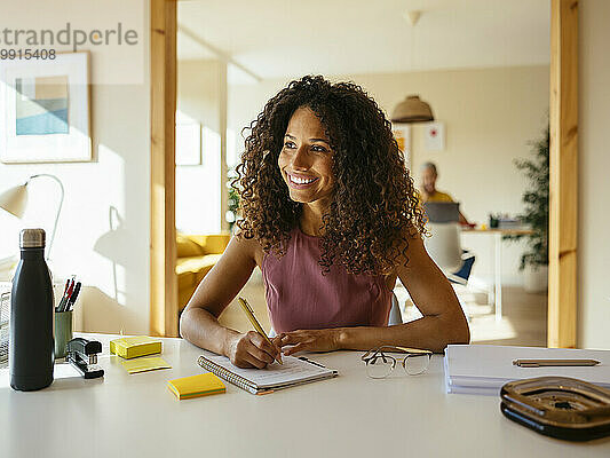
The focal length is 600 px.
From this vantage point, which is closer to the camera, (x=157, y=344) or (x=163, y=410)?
(x=163, y=410)

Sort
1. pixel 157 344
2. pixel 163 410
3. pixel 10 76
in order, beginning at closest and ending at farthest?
pixel 163 410
pixel 157 344
pixel 10 76

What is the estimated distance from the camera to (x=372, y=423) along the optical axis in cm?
90

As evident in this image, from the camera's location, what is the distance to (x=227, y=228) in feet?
23.7

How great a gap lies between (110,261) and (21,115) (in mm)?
975

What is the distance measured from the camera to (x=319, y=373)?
3.73 ft

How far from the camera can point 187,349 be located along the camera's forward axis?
54.3 inches

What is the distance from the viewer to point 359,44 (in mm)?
6390

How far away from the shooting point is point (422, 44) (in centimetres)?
639

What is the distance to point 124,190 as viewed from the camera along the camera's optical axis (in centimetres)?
326

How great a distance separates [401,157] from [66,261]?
233 centimetres

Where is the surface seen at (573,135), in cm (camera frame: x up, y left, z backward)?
(45, -129, -284)

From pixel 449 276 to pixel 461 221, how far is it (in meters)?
1.28

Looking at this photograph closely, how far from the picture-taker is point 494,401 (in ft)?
3.29

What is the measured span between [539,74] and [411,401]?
717 centimetres

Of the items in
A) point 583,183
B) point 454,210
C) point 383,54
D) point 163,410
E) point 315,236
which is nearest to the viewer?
point 163,410

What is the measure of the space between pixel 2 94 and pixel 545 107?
19.8ft

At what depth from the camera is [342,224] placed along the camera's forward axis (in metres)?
1.54

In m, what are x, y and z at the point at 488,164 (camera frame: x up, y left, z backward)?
(0.81, -2.31, -7.47)

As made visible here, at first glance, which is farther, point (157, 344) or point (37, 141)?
point (37, 141)

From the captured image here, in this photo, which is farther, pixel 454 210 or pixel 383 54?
pixel 383 54

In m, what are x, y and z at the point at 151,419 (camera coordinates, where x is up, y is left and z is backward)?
(-0.29, 0.24, -0.92)

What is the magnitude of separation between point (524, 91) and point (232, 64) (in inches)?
142
